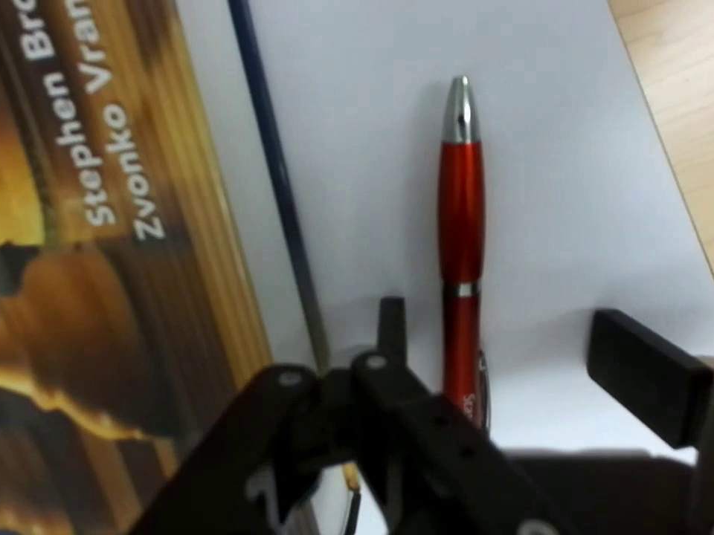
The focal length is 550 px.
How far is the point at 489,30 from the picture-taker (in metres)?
0.13

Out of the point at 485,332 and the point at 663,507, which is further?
the point at 485,332

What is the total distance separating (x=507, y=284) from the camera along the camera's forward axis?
0.16 m

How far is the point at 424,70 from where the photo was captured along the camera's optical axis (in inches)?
5.54

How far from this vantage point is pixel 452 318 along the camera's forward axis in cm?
15.7

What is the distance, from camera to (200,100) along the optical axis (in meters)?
0.12

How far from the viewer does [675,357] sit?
0.12 m

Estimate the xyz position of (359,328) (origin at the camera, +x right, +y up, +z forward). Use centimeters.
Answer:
(0.1, -1.9, 17.5)

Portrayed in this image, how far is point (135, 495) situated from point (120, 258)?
78 mm

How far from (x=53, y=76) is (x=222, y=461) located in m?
0.09

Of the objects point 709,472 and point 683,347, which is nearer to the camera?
point 709,472

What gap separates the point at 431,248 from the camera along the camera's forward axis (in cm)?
15.9

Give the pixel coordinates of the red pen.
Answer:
(460, 216)

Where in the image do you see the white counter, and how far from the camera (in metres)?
(542, 216), 0.148 metres

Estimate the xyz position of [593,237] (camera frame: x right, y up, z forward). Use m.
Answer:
(0.065, 0.008, 0.147)

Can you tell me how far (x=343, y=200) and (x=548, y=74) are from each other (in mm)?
65

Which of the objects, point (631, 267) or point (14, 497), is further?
point (14, 497)

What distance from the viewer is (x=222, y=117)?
13.2 cm

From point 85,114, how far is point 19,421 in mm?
96
